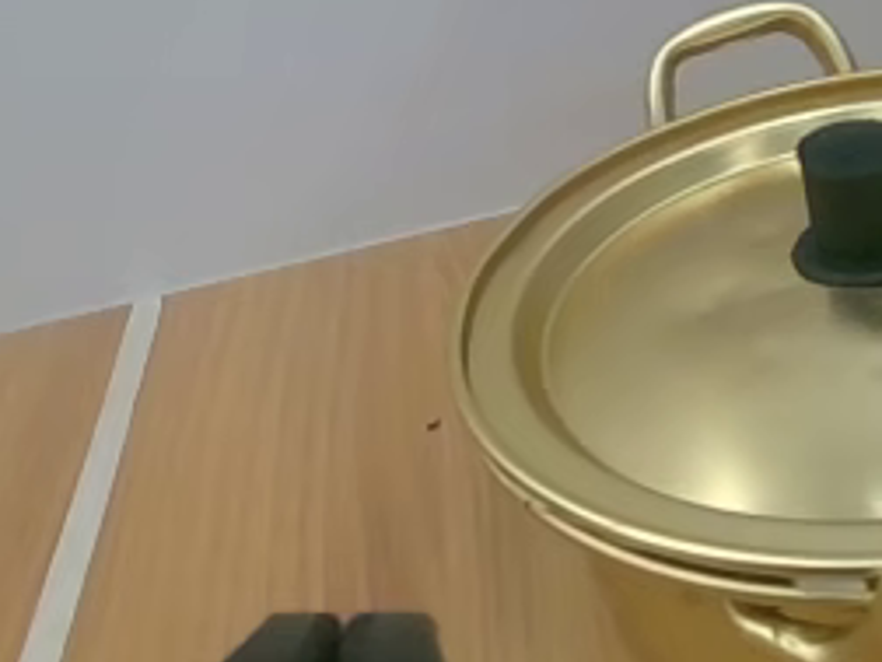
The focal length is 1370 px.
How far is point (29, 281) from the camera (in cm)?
48.6
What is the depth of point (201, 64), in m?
0.444
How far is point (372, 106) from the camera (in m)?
0.456
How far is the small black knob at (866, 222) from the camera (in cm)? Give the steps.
True size ≈ 3.1 cm
Opposite edges: (866, 120), (866, 285)
Apparent size = 285 - 120 = 165 px
Depth = focal length × true size / apparent size = 1370 × 3.1 / 165 = 25.7 cm
